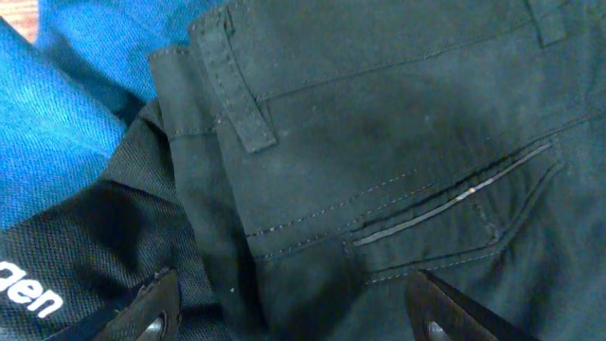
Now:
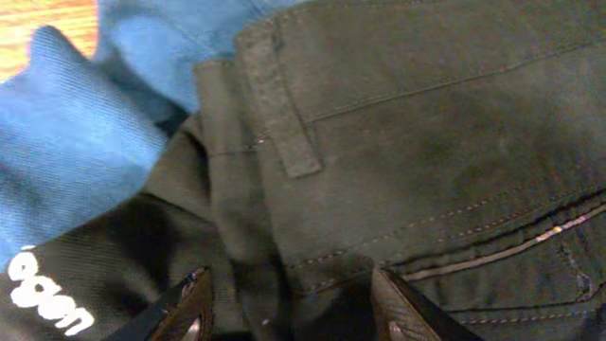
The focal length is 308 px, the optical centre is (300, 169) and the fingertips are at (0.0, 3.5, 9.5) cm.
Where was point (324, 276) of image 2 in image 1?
[285, 244]
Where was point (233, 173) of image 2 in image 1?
[194, 154]
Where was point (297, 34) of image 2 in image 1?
[247, 22]
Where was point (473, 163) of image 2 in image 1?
[406, 137]
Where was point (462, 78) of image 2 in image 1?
[393, 62]
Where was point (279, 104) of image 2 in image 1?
[234, 86]
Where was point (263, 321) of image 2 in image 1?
[231, 289]
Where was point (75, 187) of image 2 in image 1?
[27, 178]
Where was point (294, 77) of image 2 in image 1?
[246, 60]
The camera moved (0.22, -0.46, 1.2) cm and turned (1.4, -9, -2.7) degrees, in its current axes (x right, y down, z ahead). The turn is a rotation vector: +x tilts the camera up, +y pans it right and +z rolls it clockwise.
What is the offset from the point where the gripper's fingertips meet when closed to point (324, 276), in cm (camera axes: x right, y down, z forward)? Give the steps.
Match in image 1: (285, 244)
Lens distortion: small
Corrected for the turn = (285, 244) rotated by (-1.4, 9, 2.7) degrees = (330, 253)
Disparity in y = 253 - 276 = -23 px
Pixels from centre = 253 - 169 = 84 px
Depth = (focal length * move down - pixels from centre * move ahead) / disparity = (308 * (-0.46) - 84 * 1.2) / (-23) = (-141.68 - 100.8) / (-23) = -242.48 / (-23) = 10.5 cm
Right of the camera = (x - centre x) * depth / focal length = (324 - 300) * 10.5 / 308 = 0.8 cm
Down from the camera = (y - centre y) * depth / focal length = (276 - 169) * 10.5 / 308 = 3.6 cm
Offset = (right, down, depth) - fingertips = (0.8, 3.6, 10.5) - (0.0, 3.5, 9.5) = (0.8, 0.1, 1.0) cm
Would closing now pinch that exact spot? maybe
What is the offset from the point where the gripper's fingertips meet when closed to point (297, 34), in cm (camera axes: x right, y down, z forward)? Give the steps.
Match in image 1: (247, 22)
Lens distortion: small
Corrected for the turn = (247, 22) rotated by (-1.4, 9, 2.7) degrees = (303, 32)
Disparity in x = 303 - 297 = 6 px, too small to triangulate
Depth ≈ 10.8 cm
Right of the camera = (x - centre x) * depth / focal length = (297 - 300) * 10.8 / 308 = -0.1 cm
Down from the camera = (y - centre y) * depth / focal length = (34 - 169) * 10.8 / 308 = -4.7 cm
Offset = (right, down, depth) - fingertips = (-0.1, -4.7, 10.8) - (0.0, 3.5, 9.5) = (-0.1, -8.2, 1.3) cm
Would closing now pinch that exact spot? no
